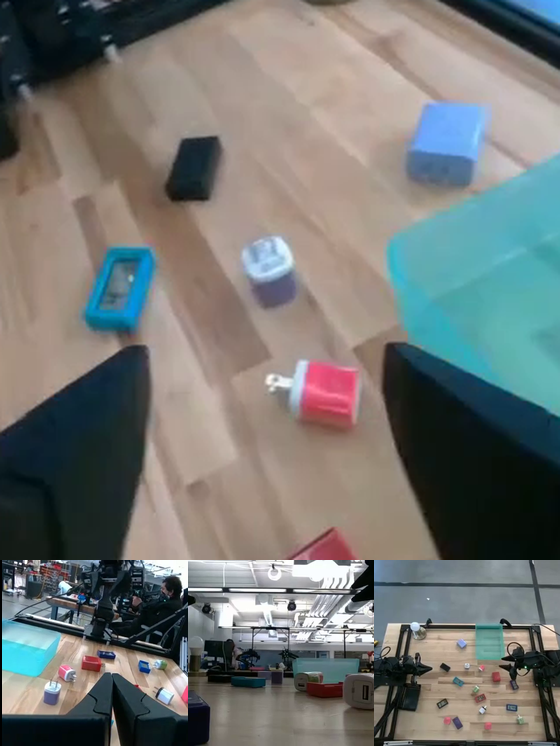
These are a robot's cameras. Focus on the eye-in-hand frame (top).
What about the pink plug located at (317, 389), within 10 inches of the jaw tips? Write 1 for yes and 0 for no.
1
